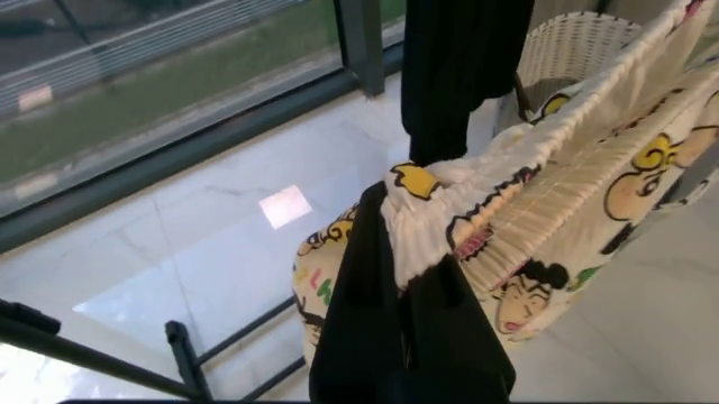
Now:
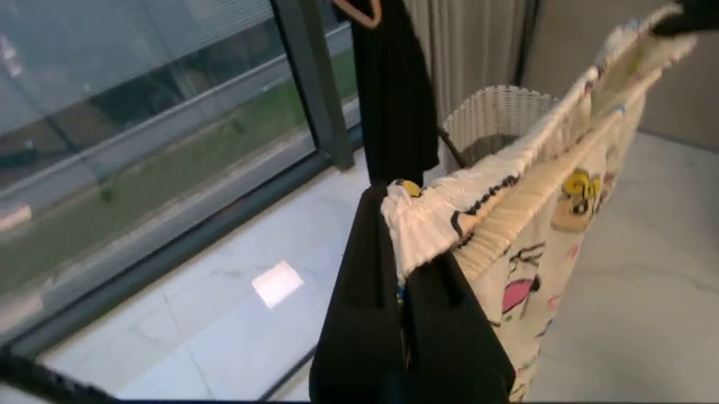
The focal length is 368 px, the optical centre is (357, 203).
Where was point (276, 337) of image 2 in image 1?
[269, 267]
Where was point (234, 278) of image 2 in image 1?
[234, 196]
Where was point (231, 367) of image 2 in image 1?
[217, 291]
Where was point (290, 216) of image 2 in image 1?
[303, 138]
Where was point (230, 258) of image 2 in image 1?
[232, 174]
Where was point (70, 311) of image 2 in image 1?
[56, 202]
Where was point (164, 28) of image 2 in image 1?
out of view
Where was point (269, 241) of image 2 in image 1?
[276, 162]
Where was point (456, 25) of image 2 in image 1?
out of view
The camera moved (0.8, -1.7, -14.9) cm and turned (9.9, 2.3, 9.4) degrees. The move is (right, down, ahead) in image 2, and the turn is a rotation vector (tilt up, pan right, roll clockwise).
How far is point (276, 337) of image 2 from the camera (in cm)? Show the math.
Match in image 1: (269, 267)
Lens distortion: small
With the camera's turn undone = (269, 267) rotated by (-9.9, -2.3, -9.4) degrees = (266, 352)
Shift in y = 352 - 337 = 15 px
Pixels from centre = 352 - 203 = 149 px
Depth = (focal length · move down - pixels from centre · move ahead) / shift = (368 · (-1.7) - 149 · (-14.9)) / 15 = (-625.6 - (-2220.1)) / 15 = 1594.5 / 15 = 106.3 cm
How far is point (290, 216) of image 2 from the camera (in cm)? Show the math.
Match in image 1: (303, 138)
Lens distortion: small
With the camera's turn undone = (303, 138) rotated by (-9.9, -2.3, -9.4) degrees = (284, 213)
Shift in x = 284 - 290 = -6 px, too small to triangulate
Depth by eye ≈ 140.7 cm
